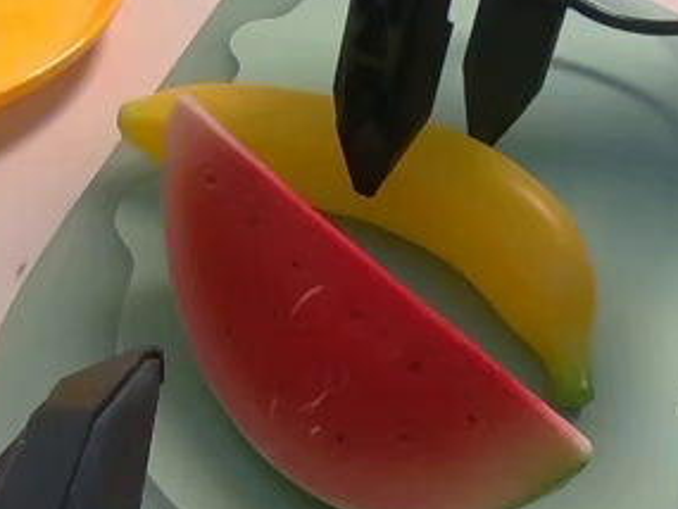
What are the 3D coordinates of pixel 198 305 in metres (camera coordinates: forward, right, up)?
(0.214, -0.032, -0.012)

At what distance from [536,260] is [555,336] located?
22 millimetres

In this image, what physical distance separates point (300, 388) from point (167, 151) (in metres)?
0.07

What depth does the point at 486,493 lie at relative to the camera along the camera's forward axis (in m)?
0.18

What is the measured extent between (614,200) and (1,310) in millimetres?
194

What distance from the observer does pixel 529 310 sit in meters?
0.25

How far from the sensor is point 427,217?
10.95 inches

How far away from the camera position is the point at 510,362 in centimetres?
25.9

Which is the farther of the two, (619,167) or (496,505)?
(619,167)

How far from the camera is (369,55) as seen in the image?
0.26m

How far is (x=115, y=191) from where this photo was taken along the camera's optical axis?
279 millimetres

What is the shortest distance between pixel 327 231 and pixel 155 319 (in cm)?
7.2

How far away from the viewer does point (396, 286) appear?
18.2 centimetres

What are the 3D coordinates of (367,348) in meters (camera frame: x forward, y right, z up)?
(0.184, 0.006, -0.019)

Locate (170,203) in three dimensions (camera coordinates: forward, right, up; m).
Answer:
(0.222, -0.039, 0.012)

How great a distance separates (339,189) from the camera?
286 millimetres

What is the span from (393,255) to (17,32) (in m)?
0.15

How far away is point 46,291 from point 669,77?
0.25 metres

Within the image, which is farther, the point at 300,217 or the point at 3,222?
the point at 3,222

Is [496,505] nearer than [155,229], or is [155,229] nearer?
[496,505]

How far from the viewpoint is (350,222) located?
293mm
